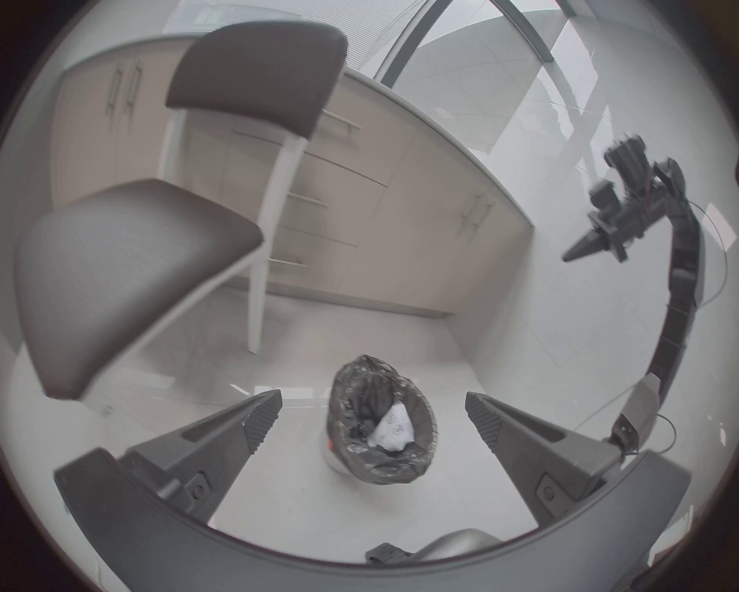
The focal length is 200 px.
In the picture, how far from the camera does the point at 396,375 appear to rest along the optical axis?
17.87 inches

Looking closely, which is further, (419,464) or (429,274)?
(429,274)

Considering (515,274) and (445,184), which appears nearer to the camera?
(445,184)

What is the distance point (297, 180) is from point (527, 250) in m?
1.066

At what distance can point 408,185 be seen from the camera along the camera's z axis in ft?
1.847

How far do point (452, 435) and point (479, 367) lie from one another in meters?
0.461

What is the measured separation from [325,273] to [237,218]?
43.0 centimetres

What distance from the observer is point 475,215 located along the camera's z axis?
70.3cm

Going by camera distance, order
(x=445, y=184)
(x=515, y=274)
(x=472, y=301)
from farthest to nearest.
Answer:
(x=472, y=301)
(x=515, y=274)
(x=445, y=184)

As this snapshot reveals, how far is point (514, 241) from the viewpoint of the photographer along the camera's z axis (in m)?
0.866

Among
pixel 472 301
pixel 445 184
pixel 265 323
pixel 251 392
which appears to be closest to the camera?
pixel 251 392

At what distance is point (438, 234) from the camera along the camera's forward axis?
2.382 feet

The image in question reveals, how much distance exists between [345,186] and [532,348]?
1030 millimetres

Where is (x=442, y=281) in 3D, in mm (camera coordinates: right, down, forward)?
(350, -70, 927)

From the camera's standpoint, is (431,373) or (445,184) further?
(431,373)

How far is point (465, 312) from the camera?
1126 mm

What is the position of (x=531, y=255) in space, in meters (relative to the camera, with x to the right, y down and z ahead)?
(0.809, -0.199, 0.812)

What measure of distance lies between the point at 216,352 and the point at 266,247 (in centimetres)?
41.1

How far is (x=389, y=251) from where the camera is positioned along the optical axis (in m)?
0.725

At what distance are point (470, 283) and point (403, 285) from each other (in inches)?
16.11

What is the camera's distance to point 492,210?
70.1cm

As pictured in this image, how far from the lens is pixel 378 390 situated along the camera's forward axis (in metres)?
0.433

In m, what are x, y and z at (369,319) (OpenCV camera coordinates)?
(-0.001, 0.114, 0.960)
